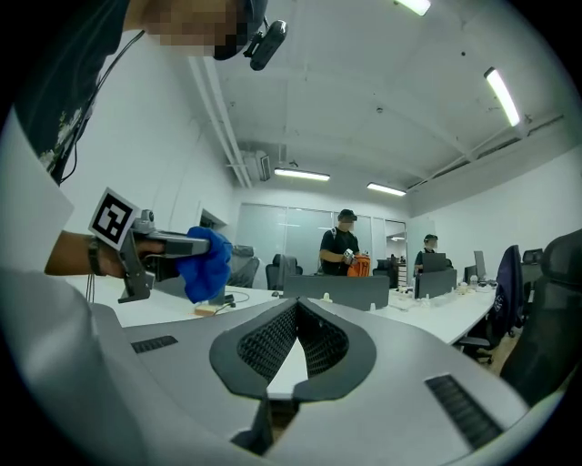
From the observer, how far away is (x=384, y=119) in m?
1.761

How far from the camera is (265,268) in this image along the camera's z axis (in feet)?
6.045

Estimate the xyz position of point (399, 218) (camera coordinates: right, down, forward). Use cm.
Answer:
(307.9, -41.1, 353.4)

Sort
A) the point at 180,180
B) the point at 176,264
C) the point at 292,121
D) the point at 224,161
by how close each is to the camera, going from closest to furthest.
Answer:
the point at 176,264, the point at 180,180, the point at 292,121, the point at 224,161

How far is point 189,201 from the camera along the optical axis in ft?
5.407

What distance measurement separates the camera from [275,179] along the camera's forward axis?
338.6 centimetres

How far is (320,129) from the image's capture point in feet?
7.480

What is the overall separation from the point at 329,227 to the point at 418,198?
3.035m

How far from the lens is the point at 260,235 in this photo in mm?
3171

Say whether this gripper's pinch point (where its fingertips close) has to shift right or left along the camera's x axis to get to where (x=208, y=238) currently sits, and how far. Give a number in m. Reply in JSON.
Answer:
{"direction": "left", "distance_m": 0.150}

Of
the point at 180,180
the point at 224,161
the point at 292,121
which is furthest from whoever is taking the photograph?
the point at 224,161

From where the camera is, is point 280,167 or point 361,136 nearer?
point 361,136

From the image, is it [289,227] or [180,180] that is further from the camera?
[289,227]

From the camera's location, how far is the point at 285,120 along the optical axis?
211.3 cm

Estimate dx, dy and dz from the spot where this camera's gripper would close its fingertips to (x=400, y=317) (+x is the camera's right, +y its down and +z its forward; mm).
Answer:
(689, 501, 580)

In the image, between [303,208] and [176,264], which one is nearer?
[176,264]

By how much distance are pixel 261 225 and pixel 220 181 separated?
132.6 centimetres

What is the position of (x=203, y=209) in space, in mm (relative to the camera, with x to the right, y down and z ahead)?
(-1607, -394, 2085)

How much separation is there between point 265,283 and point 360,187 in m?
3.421

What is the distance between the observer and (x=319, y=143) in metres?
2.523

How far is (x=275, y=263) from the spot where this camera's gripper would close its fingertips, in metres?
1.815

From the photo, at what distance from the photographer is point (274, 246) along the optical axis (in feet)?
10.371

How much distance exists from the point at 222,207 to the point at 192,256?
3011 millimetres

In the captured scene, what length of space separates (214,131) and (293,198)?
220.8cm

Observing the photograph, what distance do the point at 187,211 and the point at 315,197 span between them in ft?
8.975

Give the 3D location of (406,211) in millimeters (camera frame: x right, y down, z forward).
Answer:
(3450, -658, 3595)

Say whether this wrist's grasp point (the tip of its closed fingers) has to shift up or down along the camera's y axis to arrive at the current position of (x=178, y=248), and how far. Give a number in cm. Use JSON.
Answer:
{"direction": "up", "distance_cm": 3.0}
